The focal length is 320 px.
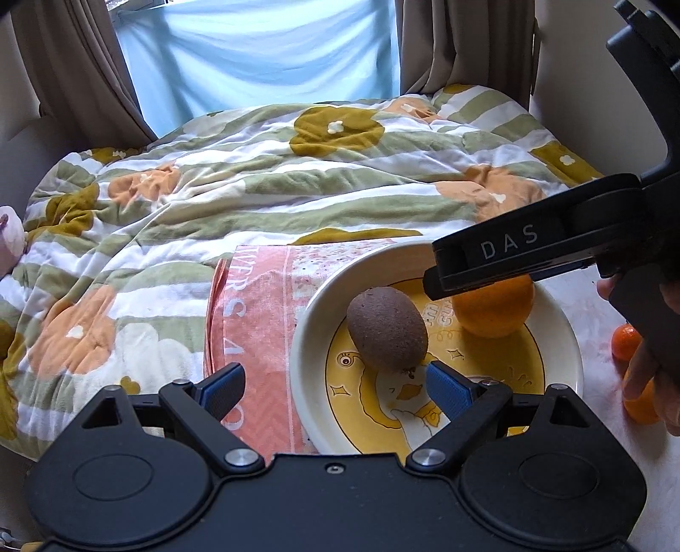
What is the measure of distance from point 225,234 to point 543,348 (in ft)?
2.024

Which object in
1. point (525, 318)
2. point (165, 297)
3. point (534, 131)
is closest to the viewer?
point (525, 318)

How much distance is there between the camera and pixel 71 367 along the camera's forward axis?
1.446 ft

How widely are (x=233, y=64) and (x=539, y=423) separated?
147.6 cm

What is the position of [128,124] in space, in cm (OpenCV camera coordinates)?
(-87.5, -71.9, 98.0)

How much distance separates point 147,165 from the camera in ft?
2.763

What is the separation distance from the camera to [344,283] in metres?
0.232

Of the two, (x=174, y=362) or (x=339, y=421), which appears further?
(x=174, y=362)

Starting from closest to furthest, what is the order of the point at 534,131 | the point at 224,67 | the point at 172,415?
the point at 172,415, the point at 534,131, the point at 224,67

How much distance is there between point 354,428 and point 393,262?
129mm

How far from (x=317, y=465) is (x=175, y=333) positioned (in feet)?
1.669

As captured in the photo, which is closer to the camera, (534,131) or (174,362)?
(174,362)

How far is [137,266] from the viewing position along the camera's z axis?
0.617 metres

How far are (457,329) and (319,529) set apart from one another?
20.7cm

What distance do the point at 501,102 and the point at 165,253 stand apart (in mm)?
1119

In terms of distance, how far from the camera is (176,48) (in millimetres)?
903

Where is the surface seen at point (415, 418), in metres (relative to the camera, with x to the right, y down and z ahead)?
(0.052, 0.079, 0.189)

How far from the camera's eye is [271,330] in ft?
0.811

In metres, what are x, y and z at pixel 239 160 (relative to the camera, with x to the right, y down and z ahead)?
(-0.262, -0.367, 0.782)

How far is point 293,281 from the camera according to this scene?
27.8 centimetres

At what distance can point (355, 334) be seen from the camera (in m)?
0.202

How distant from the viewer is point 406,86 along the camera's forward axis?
3.520 ft

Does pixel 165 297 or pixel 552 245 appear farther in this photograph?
pixel 165 297
